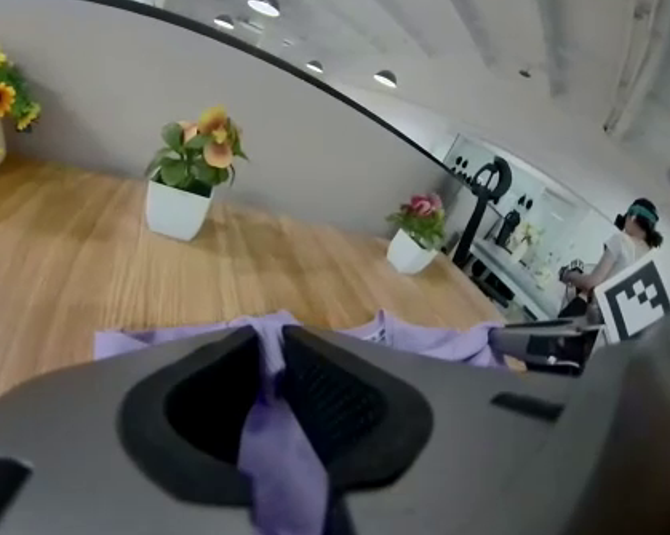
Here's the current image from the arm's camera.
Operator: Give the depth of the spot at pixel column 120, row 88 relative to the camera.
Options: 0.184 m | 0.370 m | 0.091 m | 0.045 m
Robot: 0.184 m
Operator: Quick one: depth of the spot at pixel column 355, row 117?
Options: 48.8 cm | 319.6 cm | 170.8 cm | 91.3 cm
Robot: 48.8 cm
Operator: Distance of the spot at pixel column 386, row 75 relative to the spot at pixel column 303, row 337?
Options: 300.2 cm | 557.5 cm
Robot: 557.5 cm
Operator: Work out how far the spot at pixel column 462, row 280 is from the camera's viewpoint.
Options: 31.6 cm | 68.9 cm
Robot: 68.9 cm
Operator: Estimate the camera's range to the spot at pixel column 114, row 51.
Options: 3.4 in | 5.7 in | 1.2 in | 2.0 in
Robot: 5.7 in
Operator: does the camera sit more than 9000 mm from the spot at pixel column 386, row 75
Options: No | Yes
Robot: No
